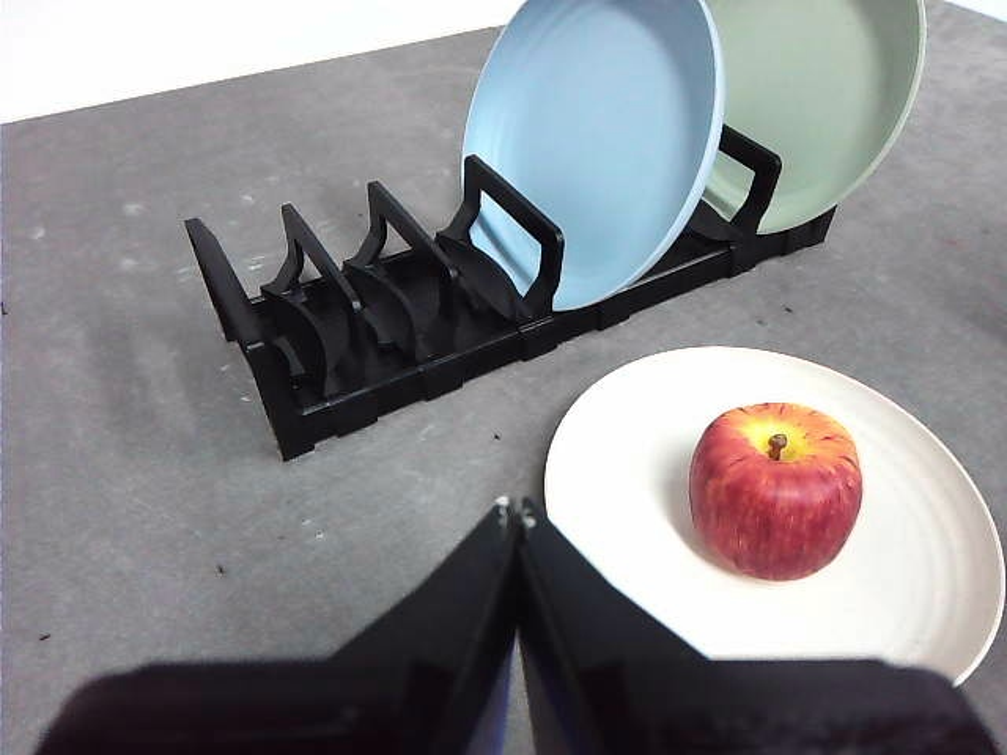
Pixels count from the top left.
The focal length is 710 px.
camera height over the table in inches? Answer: approx. 11.6 inches
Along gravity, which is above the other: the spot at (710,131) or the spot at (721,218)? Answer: the spot at (710,131)
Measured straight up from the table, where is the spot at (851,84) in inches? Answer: approx. 4.4 inches
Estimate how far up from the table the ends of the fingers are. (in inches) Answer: approx. 7.2 inches
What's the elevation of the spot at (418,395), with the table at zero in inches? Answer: approx. 0.0 inches
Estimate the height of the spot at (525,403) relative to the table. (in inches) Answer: approx. 0.0 inches
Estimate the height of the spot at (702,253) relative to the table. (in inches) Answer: approx. 0.8 inches
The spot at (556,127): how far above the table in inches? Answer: approx. 3.4 inches
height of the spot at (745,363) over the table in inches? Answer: approx. 0.8 inches
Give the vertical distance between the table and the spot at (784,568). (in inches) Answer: approx. 1.3 inches
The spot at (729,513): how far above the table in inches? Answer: approx. 2.1 inches
